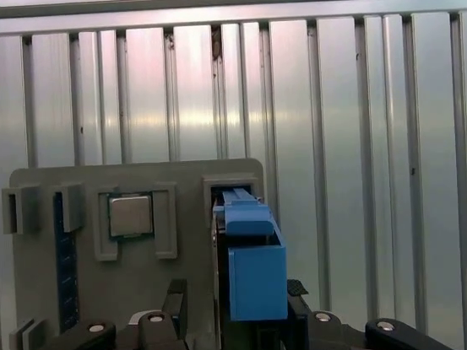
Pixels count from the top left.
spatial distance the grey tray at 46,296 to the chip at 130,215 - 10.0 cm.
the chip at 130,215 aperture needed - 3.2 cm.
